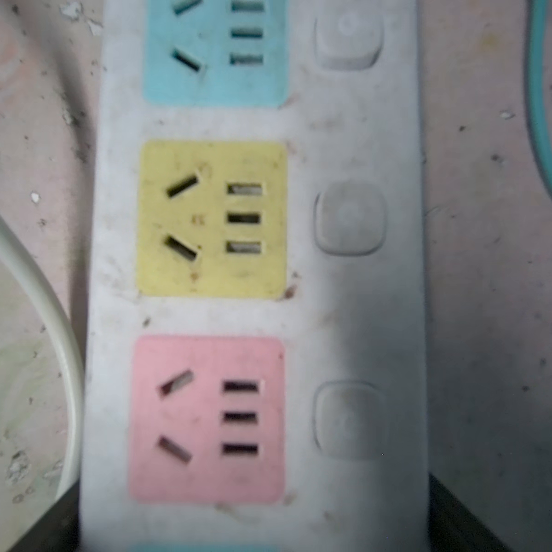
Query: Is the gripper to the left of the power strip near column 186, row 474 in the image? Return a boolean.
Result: false
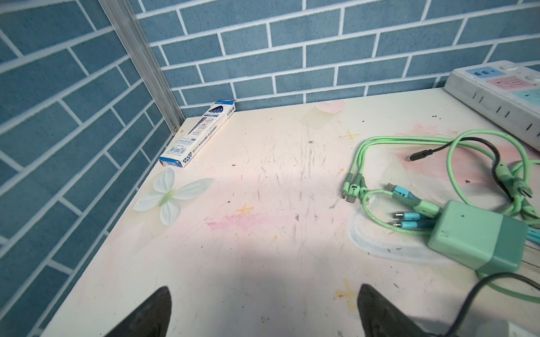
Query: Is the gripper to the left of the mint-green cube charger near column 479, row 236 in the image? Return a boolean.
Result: true
